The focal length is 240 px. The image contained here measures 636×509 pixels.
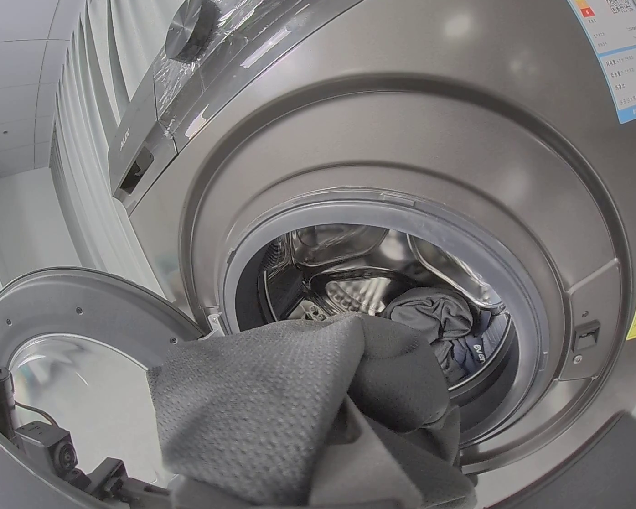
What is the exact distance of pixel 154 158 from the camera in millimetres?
214

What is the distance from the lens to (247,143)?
0.541ft

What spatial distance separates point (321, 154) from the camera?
151 millimetres

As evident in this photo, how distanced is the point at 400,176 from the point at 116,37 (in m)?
1.836

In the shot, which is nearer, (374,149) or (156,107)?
(374,149)

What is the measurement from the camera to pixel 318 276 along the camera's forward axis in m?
0.587

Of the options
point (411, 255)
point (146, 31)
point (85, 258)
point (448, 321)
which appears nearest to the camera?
point (448, 321)

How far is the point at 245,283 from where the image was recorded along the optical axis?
0.841ft

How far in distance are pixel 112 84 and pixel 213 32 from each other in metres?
1.514

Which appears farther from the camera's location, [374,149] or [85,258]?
[85,258]

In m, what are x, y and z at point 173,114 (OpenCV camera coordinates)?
(-0.133, -0.130, 0.173)

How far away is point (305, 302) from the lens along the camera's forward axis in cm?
60.9

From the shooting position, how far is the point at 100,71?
82.2 cm

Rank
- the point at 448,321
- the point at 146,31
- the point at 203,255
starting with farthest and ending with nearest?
the point at 146,31 > the point at 448,321 > the point at 203,255

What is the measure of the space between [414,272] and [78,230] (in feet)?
8.687

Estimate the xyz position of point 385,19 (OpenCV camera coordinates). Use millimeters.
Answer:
(41, -126, 91)

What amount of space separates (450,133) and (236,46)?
15.4cm

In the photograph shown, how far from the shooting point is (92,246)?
1.508 m

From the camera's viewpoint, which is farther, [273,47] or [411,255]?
[411,255]

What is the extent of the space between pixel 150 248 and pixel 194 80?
0.869ft

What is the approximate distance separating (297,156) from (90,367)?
35.6 centimetres

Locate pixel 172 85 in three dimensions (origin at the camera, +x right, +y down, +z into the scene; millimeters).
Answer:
(-133, -156, 160)

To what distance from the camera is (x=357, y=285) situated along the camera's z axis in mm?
550
